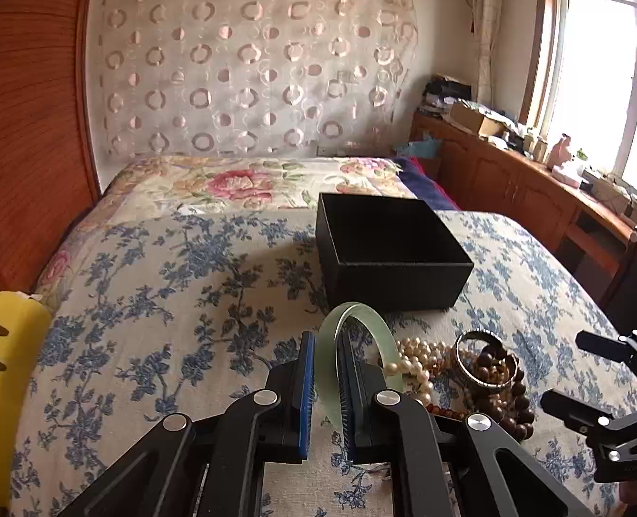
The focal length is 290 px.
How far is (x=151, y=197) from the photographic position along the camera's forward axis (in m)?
0.960

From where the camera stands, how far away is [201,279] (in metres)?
0.274

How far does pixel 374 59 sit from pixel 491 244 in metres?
1.954

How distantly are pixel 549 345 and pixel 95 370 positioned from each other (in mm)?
433

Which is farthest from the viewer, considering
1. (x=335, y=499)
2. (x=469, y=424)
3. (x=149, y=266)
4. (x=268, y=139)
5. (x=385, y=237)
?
(x=268, y=139)

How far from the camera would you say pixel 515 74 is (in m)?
1.402

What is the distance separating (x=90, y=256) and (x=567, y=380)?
1.815 ft

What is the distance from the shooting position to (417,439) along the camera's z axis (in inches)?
2.36

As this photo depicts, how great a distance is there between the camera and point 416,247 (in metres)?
0.336

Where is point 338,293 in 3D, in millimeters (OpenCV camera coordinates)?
(16, 28, 237)

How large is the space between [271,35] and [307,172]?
1160mm

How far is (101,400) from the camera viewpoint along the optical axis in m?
0.155

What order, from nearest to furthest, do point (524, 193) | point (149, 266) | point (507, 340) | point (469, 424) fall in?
point (469, 424) → point (507, 340) → point (149, 266) → point (524, 193)

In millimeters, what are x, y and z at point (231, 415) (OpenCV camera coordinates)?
(-24, 43, 69)

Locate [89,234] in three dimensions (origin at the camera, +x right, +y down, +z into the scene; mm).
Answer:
(-659, -76, 654)

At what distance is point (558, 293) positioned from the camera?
0.304 metres

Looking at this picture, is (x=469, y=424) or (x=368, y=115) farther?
(x=368, y=115)

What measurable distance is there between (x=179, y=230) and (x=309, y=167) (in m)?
1.048

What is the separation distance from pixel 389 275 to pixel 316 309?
0.072 m

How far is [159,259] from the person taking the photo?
29.1 cm

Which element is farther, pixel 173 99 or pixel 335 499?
pixel 173 99

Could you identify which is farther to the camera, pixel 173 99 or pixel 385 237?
pixel 173 99

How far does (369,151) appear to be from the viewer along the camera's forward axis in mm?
2152
